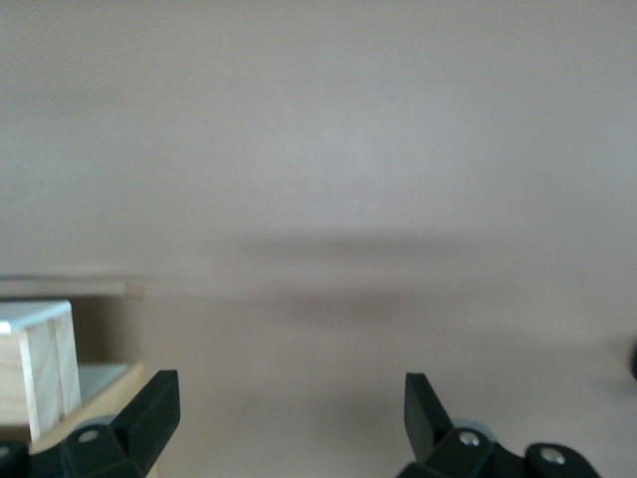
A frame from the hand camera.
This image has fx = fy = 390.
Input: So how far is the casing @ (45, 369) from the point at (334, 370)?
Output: 349 millimetres
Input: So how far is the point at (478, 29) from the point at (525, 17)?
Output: 57 millimetres
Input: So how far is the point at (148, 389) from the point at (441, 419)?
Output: 97 millimetres
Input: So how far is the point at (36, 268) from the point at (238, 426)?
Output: 375 millimetres
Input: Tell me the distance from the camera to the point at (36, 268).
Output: 554 millimetres
